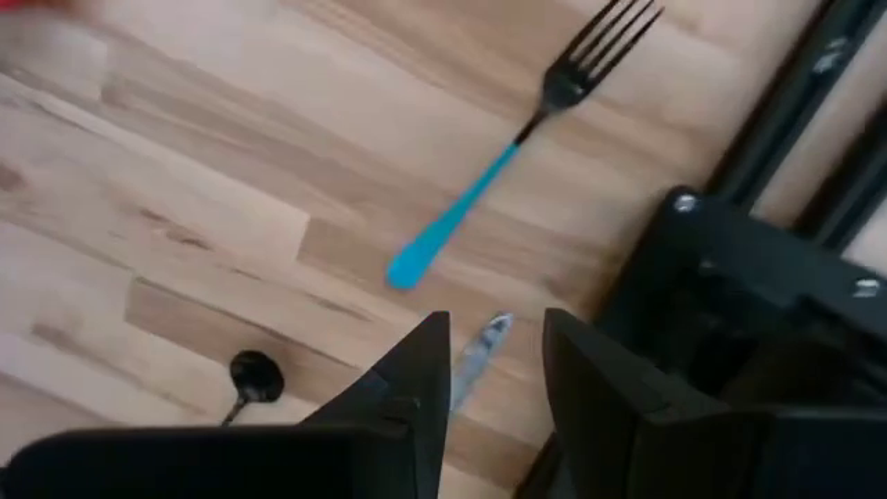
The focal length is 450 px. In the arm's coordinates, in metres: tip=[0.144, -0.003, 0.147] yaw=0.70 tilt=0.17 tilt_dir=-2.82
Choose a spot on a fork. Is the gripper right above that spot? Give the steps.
Fork: at (484, 187)
Spot straight below the gripper: (512, 203)
Error right in the image ≈ -0.016 m
Error up in the image ≈ 0.009 m
Image right, in the arm's axes = (cos(yaw), sin(yaw)) = (cos(0.70), sin(0.70)) = (0.765, 0.644)
Image up, in the arm's axes = (-sin(yaw), cos(yaw)) = (-0.644, 0.765)
Move = error right × image right + error up × image up = -0.016 × (0.765, 0.644) + 0.009 × (-0.644, 0.765) = (-0.018, -0.003) m
Target = tip + move = (0.144, -0.003) + (-0.018, -0.003) = (0.126, -0.006) m
Length of the move = √((-0.018)² + (-0.003)²) = 0.018 m
Lined up (within 0.02 m)? 0.018 < 0.02, so yes
